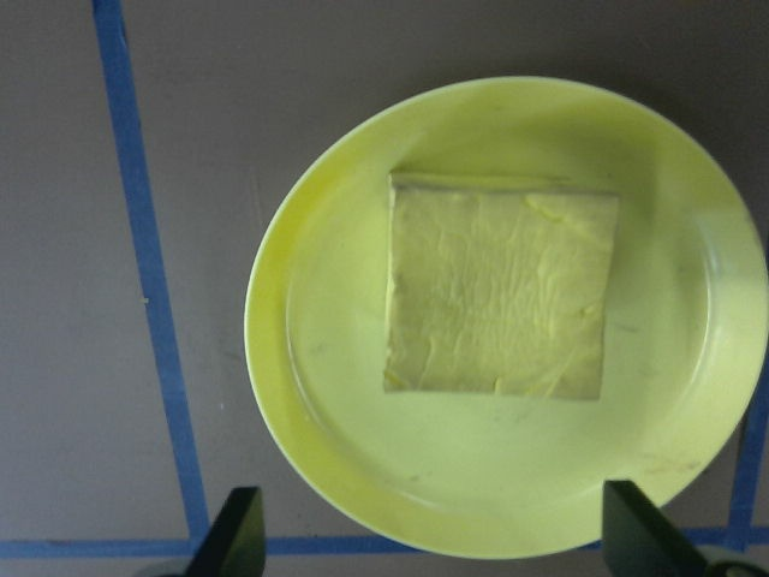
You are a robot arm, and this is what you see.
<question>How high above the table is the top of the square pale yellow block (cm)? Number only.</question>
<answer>2.0</answer>
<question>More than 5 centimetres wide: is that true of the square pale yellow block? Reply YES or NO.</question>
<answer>YES</answer>
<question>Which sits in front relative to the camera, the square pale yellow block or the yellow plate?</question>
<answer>square pale yellow block</answer>
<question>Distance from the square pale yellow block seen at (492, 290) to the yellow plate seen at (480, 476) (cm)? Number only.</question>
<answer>8.6</answer>
